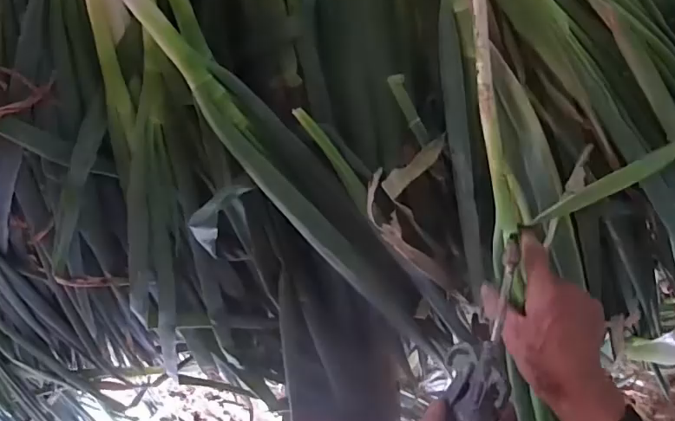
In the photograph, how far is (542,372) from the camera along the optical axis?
38.8 cm

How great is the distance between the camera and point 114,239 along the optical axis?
2.058ft

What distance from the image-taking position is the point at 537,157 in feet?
1.704

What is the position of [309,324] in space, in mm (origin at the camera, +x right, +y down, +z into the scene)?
(-37, 145, 669)

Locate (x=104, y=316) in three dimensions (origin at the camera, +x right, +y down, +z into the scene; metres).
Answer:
(-0.317, 0.141, 0.665)

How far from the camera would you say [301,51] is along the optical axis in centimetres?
53.8

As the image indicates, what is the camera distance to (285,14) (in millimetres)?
520

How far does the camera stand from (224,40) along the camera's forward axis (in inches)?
22.67

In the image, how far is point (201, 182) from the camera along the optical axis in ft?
1.964

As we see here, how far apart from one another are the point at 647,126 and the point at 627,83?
0.053 m

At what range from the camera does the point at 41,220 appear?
588mm

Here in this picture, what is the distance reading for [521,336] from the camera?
0.406m

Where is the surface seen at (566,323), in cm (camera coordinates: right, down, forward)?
(17.9, 8.9, 38.4)
